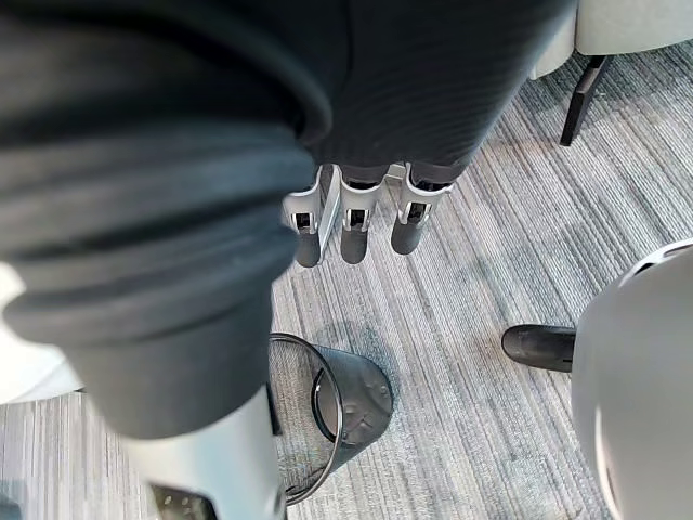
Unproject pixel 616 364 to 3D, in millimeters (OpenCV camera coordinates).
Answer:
(131, 43, 153)

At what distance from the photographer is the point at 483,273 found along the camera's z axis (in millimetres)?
572

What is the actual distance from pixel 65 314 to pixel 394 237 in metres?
0.145

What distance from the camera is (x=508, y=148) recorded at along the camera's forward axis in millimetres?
591

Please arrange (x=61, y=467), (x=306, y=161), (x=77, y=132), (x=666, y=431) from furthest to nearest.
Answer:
1. (x=61, y=467)
2. (x=666, y=431)
3. (x=306, y=161)
4. (x=77, y=132)

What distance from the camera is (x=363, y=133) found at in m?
0.070

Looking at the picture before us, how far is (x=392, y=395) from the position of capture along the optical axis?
1.980 ft

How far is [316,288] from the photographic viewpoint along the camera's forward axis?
733mm

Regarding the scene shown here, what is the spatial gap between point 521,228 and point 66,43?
24.60 inches

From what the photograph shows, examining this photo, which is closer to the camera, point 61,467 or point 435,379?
point 435,379

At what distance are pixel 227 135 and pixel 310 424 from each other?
2.340ft

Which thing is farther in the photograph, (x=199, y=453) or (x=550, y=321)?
(x=550, y=321)

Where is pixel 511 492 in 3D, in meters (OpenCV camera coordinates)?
(0.263, 0.330, 0.492)

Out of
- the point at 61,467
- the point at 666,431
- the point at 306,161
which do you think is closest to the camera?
the point at 306,161

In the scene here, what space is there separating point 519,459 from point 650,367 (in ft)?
1.546

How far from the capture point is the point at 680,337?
0.384 feet

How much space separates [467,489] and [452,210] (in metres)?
0.472

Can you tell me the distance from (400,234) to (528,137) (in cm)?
56.0

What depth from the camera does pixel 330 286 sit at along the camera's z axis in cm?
71.6

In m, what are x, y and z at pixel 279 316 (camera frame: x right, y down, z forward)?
(-0.135, 0.103, 0.772)

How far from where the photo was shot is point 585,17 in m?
0.348

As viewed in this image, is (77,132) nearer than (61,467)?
Yes

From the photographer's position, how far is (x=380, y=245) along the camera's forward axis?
2.221ft
